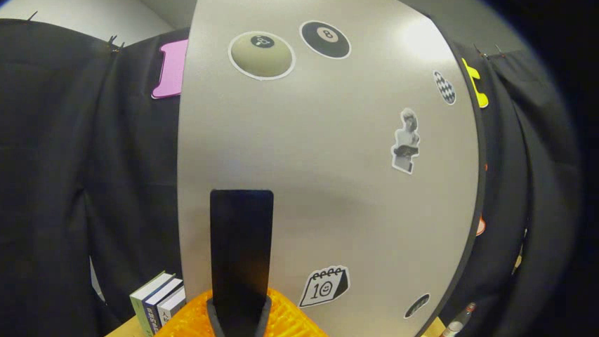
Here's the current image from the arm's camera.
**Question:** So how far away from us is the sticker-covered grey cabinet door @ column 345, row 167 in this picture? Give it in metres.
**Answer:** ~0.165 m

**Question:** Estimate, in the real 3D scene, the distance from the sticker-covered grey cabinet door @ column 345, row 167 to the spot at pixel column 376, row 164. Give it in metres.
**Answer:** ~0.029 m

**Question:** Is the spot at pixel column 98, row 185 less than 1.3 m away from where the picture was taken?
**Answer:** yes

